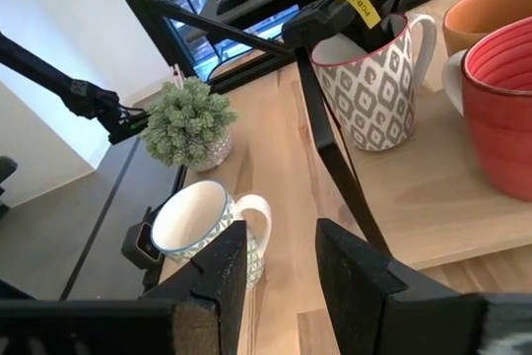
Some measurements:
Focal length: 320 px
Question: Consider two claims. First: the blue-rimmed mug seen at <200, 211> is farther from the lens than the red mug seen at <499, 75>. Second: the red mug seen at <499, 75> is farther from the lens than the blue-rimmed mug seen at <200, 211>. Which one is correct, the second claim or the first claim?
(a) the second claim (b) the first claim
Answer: (b)

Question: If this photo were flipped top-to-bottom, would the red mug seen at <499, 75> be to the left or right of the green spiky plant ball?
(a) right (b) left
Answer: (a)

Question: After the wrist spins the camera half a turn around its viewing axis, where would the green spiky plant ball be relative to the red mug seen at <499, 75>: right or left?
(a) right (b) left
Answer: (a)

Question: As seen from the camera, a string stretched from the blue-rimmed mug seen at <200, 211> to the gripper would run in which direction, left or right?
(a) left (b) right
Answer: (b)

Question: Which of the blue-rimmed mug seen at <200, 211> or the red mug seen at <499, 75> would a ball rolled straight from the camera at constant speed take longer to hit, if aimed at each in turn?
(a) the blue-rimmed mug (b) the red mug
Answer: (a)

